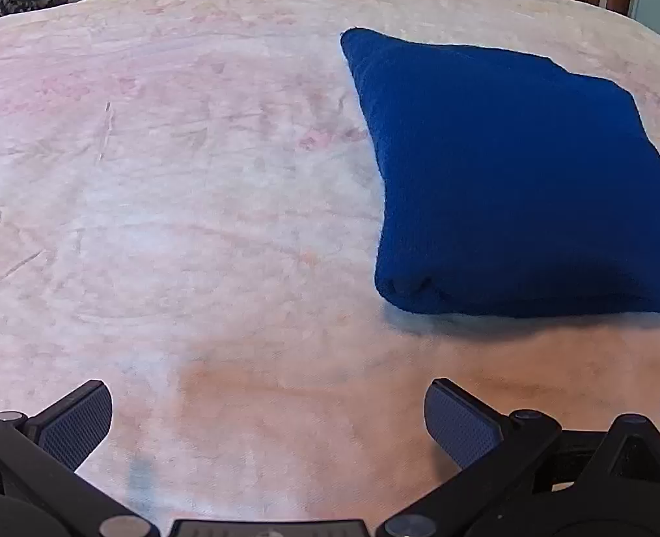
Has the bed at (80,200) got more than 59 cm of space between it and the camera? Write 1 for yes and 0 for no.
0

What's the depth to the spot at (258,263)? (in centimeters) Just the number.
22.7

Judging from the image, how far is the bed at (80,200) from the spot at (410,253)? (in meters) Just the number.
0.195

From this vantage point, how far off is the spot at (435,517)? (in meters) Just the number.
0.065

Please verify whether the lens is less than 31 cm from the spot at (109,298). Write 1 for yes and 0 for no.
1

